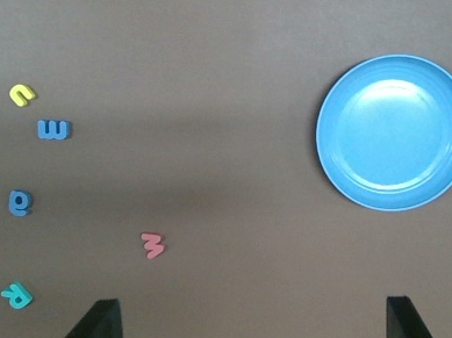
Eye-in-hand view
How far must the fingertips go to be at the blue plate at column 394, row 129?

approx 44.5 cm

